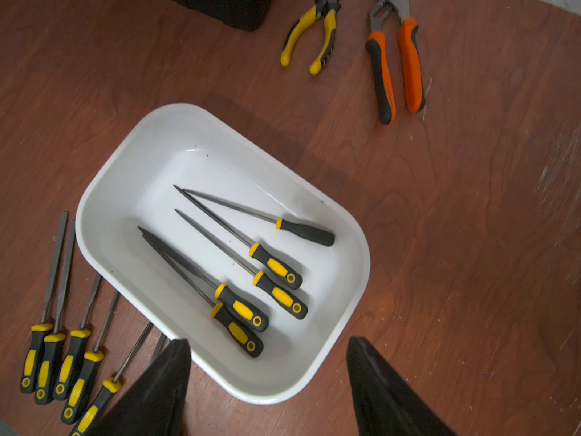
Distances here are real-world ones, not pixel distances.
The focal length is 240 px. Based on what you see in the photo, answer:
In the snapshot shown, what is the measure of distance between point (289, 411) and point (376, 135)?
29.0cm

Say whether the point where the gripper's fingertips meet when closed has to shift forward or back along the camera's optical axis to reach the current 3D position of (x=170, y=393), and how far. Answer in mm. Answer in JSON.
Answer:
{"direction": "back", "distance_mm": 19}

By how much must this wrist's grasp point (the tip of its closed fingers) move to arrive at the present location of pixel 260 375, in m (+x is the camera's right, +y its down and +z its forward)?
(-0.019, 0.077, 0.115)

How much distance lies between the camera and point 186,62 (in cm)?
29.6

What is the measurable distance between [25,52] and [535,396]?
0.69 meters

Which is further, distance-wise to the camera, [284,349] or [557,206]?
[557,206]

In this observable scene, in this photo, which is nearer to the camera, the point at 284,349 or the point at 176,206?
the point at 284,349

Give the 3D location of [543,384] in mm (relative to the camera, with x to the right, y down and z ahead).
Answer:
(247, 152, 263)

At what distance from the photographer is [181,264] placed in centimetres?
25.6

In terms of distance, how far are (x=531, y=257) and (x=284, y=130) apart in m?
0.30

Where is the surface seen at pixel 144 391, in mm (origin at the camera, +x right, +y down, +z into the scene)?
(-41, 45, 65)

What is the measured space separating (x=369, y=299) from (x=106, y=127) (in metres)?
0.36

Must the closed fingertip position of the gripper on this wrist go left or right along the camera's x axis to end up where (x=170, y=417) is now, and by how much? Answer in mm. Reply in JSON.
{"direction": "left", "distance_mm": 32}

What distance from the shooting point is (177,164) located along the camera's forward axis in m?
0.27

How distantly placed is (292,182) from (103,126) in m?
0.25

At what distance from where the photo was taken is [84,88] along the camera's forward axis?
28.5 centimetres

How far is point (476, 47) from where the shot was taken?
0.32 meters

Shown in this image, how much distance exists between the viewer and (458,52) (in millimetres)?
318

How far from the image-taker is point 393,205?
0.924ft

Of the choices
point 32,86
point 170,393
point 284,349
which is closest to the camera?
point 170,393

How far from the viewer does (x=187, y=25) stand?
0.997ft

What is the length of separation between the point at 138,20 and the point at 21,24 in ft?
0.53

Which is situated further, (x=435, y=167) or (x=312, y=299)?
(x=435, y=167)

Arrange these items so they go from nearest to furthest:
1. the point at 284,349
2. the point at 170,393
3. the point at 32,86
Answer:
the point at 170,393
the point at 284,349
the point at 32,86

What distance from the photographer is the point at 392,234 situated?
276 millimetres

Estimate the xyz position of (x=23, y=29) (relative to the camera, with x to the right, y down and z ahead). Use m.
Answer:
(-0.355, -0.233, 0.294)

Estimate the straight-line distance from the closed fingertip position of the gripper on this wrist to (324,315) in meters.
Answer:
0.15
